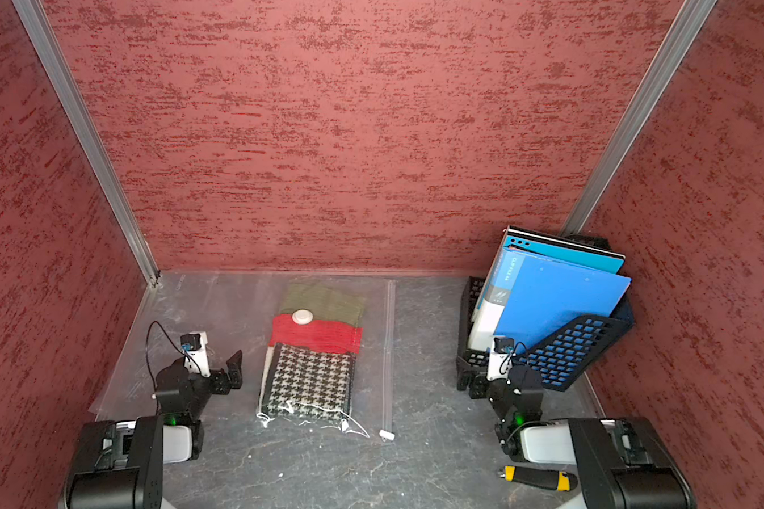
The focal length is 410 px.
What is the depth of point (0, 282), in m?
0.70
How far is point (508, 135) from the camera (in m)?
0.93
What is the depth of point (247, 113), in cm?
88.8
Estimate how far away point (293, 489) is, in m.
0.84
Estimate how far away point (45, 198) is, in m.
0.81
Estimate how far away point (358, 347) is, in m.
1.05
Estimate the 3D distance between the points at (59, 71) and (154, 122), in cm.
18.4
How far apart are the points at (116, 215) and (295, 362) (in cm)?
61.2
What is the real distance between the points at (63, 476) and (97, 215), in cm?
59.4
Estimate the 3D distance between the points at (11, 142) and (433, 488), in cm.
102.8
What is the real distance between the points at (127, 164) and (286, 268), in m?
0.50
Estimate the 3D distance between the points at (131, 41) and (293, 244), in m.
0.58
